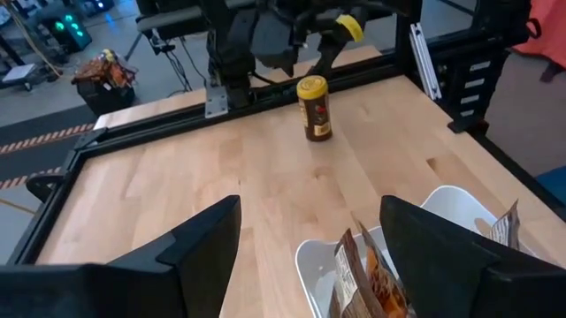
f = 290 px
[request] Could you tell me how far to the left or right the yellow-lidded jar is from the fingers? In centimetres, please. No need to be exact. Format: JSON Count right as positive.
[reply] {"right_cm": 3}
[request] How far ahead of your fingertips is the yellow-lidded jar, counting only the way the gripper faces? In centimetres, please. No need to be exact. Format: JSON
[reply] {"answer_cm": 37}
